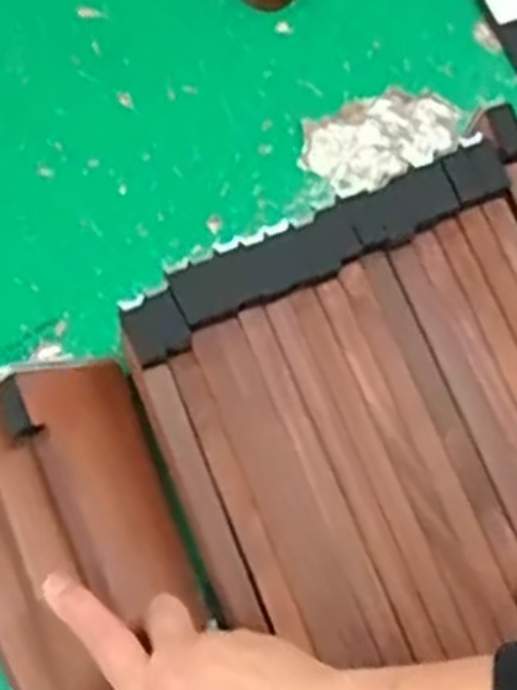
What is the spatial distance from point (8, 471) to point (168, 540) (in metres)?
0.10

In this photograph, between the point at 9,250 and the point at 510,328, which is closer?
the point at 510,328

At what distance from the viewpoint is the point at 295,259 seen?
55.5cm

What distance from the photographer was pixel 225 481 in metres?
0.52

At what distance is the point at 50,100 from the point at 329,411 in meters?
0.30

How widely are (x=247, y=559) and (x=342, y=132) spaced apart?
12.44 inches

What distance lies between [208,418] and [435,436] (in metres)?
0.12

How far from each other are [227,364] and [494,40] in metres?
0.34

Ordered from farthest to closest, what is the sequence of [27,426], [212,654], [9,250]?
1. [9,250]
2. [27,426]
3. [212,654]

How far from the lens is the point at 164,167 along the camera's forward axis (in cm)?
66.3

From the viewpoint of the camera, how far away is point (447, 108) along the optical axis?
0.69 meters

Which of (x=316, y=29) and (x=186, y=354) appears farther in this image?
(x=316, y=29)

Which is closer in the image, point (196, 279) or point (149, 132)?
point (196, 279)

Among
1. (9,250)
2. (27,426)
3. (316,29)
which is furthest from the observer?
(316,29)

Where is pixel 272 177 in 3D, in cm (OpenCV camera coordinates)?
(0.9, -11.1, 66.3)

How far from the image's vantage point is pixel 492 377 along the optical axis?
1.821 ft

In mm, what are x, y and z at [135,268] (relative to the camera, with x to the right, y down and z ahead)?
(-80, -49, 632)

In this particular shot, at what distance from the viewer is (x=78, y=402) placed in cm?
54.1

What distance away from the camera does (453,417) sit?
54.4 centimetres

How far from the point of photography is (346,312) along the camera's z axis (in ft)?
1.83

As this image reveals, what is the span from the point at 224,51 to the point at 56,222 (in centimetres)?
17.7

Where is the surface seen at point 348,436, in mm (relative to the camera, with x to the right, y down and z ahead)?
(48, 50, 534)

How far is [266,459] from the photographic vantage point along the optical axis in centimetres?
52.4
